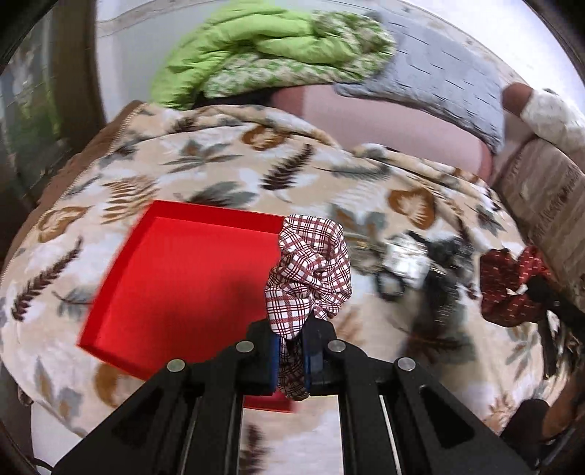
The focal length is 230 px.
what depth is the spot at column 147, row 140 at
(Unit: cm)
~44.3 centimetres

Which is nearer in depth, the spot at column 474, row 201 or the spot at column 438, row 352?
the spot at column 438, row 352

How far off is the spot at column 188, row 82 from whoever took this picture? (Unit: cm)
~45.7 centimetres

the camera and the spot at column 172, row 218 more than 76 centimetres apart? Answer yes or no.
no

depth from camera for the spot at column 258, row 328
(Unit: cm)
~9.3 centimetres

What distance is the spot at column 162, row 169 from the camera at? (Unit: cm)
~40.5 centimetres

